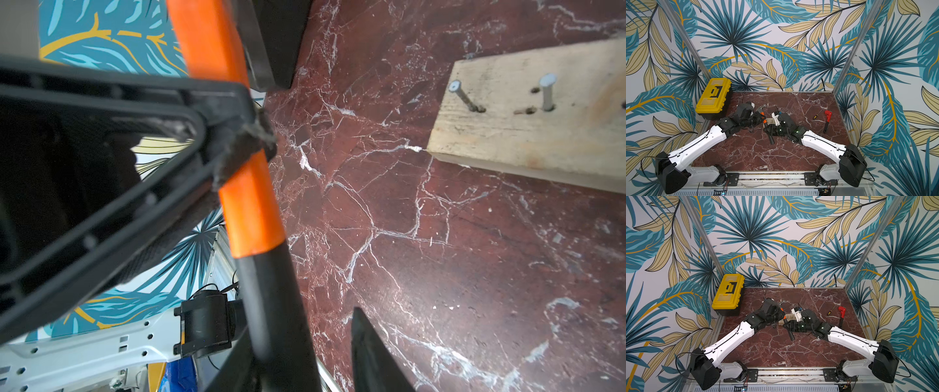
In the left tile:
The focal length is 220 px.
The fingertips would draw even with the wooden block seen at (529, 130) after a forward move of 3.9 in.
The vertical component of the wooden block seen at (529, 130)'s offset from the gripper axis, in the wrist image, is 2.2 in up.
